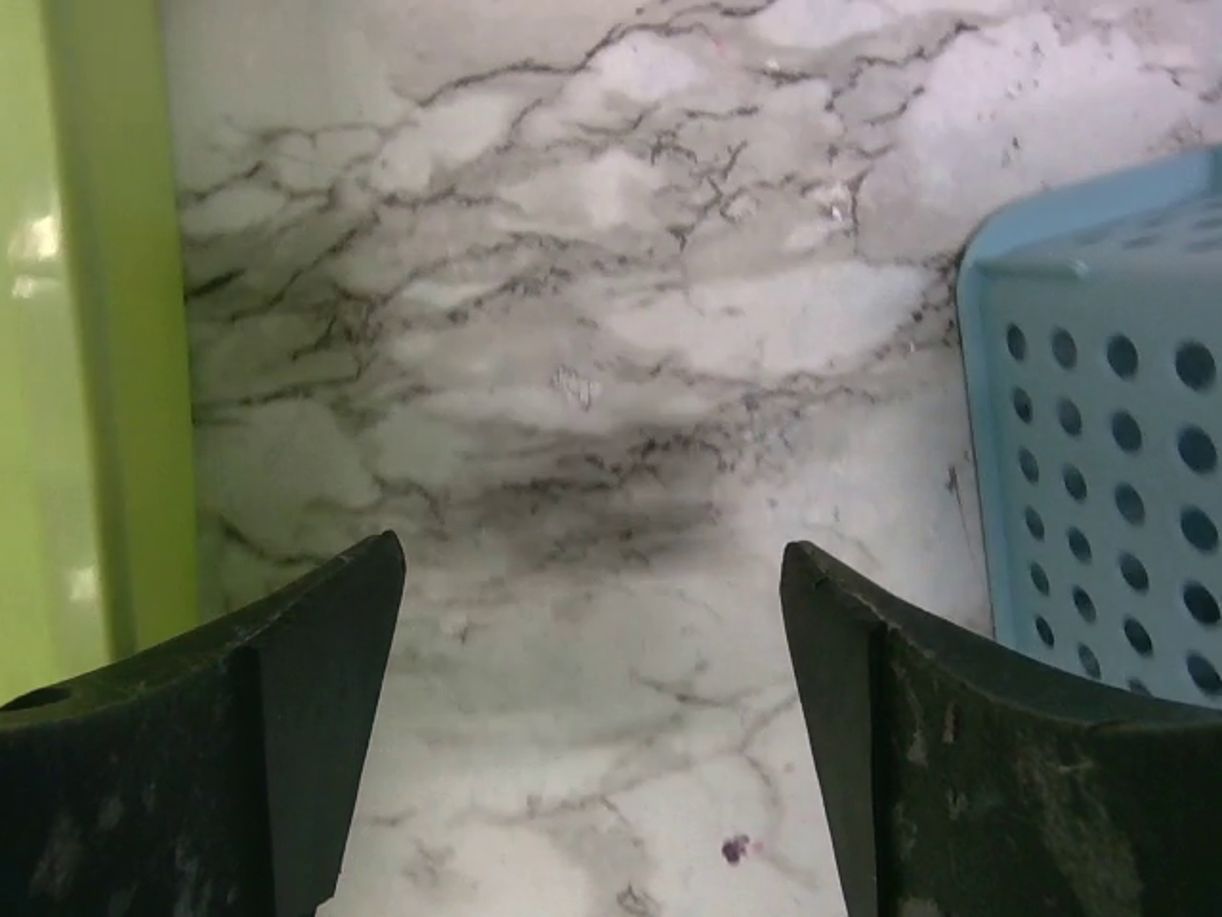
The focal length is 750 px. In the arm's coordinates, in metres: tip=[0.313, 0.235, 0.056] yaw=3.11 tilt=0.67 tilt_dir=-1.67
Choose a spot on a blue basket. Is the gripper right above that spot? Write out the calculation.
Blue basket: at (1089, 281)
Spot straight below the gripper: (586, 511)
Error right in the picture ≈ 0.096 m
Error up in the picture ≈ 0.053 m
Picture right, in the arm's axes = (cos(yaw), sin(yaw)) = (cos(3.11), sin(3.11)) = (-1.000, 0.032)
Picture up, in the arm's axes = (-sin(yaw), cos(yaw)) = (-0.032, -1.000)
Move = error right × picture right + error up × picture up = 0.096 × (-1.000, 0.032) + 0.053 × (-0.032, -1.000) = (-0.098, -0.050) m
Goal = tip + move = (0.313, 0.235) + (-0.098, -0.050) = (0.215, 0.185) m
Distance to move = √((-0.098)² + (-0.050)²) = 0.110 m
Lined up (within 0.02 m)? 0.110 ≥ 0.02, so no
